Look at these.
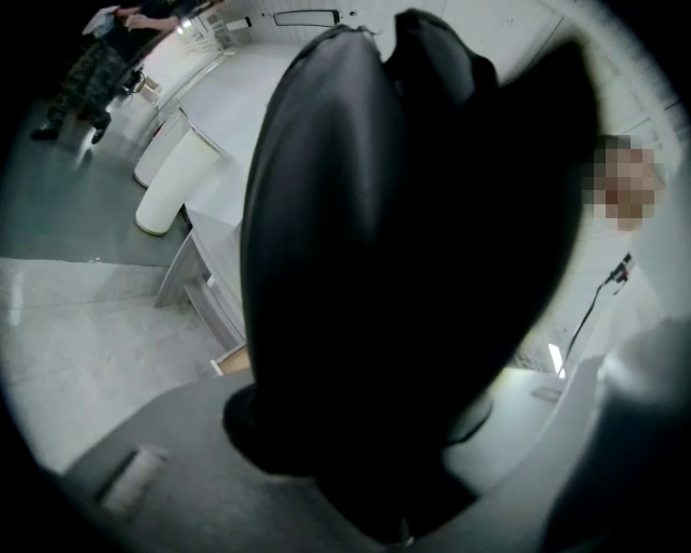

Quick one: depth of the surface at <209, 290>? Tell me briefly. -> 95.7 cm.
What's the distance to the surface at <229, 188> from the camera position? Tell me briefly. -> Approximately 111.0 cm.
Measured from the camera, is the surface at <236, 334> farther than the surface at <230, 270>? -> yes
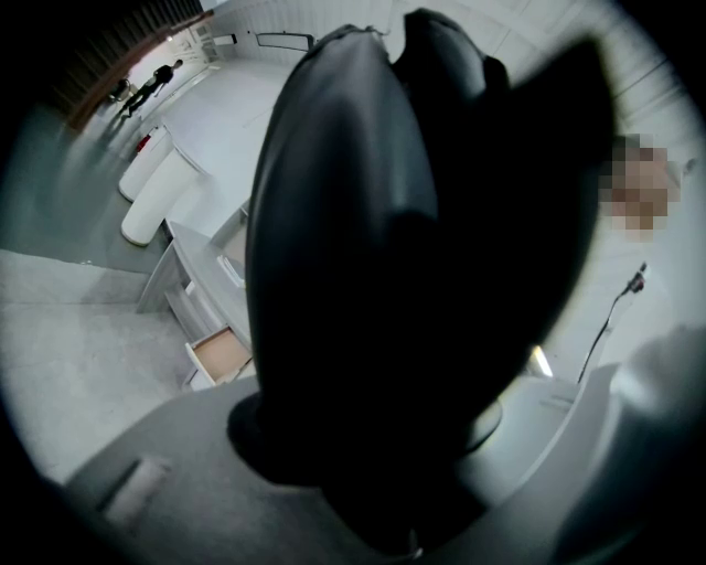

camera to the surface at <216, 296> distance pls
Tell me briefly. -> 74.2 cm.
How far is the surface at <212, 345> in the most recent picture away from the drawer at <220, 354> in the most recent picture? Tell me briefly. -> Estimated: 5.7 cm.
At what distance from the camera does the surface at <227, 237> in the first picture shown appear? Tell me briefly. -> It's 90.1 cm away.
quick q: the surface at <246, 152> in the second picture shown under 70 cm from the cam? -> no
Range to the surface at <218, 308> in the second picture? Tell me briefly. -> Around 69.3 cm.
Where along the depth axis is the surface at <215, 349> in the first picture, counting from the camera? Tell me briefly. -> Around 82.0 cm.
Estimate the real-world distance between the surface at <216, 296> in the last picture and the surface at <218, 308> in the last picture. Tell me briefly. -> Close to 9.7 cm.
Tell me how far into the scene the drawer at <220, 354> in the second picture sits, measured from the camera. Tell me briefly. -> About 62.9 cm from the camera.
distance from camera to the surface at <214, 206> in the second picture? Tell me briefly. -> Close to 115.7 cm.
